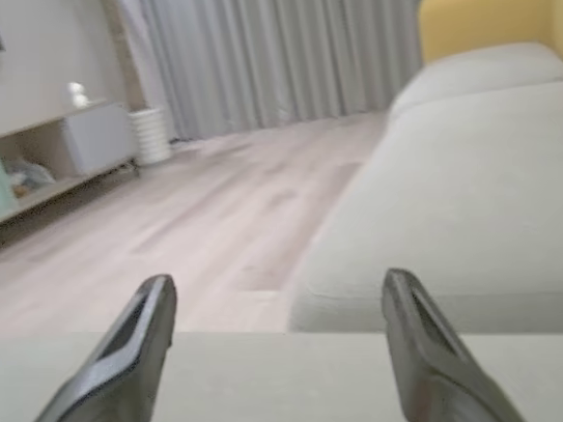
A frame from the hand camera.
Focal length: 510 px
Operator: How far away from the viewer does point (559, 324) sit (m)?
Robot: From where the picture was taken, point (559, 324) is about 0.48 meters away.
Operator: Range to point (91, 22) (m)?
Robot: Seen from the camera, point (91, 22) lies at a depth of 3.35 meters.
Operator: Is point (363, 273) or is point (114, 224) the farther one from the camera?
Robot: Of point (363, 273) and point (114, 224), the one farther from the camera is point (114, 224).
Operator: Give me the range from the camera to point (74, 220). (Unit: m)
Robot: The distance from the camera to point (74, 220) comes out to 2.52 meters.
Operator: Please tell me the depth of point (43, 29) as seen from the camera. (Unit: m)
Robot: Along the camera's viewing axis, point (43, 29) is 2.98 meters out.
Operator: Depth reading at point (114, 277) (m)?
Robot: The distance between the lens and point (114, 277) is 1.69 meters.
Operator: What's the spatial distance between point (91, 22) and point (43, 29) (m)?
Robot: A string stretched from point (91, 22) to point (43, 29) would measure 0.43 meters.
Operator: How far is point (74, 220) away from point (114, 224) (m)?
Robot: The distance of point (74, 220) from point (114, 224) is about 0.36 meters.
